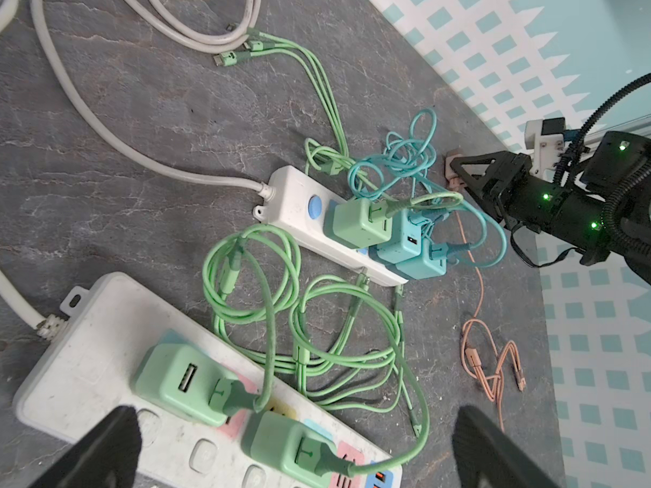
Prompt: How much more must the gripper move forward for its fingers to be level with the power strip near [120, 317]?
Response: about 3.9 inches

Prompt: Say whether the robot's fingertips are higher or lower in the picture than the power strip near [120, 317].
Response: lower

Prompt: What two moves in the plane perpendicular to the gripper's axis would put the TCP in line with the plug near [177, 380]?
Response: 2.1 inches to the left; 2.1 inches down

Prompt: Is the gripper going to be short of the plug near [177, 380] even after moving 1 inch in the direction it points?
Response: yes

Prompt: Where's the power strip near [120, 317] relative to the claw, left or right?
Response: left

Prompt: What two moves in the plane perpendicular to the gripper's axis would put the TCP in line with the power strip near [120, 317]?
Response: 3.7 inches to the left; 1.9 inches down

